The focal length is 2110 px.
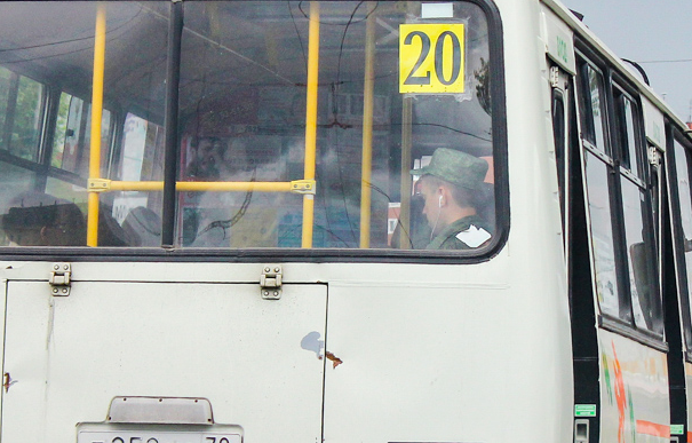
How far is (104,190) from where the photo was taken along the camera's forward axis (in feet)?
21.4

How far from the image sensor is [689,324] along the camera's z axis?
9.41 m

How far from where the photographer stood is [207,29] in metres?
6.57

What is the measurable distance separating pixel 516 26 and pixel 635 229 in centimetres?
188

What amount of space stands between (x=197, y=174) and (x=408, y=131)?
658 millimetres

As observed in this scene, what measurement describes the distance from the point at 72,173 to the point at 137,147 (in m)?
0.23

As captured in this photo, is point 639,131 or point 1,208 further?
point 639,131

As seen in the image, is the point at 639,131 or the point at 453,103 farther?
the point at 639,131

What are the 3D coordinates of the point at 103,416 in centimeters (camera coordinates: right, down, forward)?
(-72, 58, 627)

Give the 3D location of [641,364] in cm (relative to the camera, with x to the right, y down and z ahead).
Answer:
(110, 53, 788)

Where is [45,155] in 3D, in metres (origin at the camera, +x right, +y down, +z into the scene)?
(-0.93, -0.21, 6.56)

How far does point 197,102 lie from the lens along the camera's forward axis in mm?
6496

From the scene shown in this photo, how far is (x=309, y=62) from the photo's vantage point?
650 centimetres

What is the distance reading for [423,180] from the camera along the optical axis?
637 cm

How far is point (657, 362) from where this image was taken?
328 inches

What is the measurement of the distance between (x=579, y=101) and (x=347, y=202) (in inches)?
46.1

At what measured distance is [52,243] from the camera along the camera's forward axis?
21.2 ft

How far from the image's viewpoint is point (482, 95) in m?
6.47

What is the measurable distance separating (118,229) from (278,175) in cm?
52

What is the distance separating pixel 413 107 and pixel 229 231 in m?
0.68
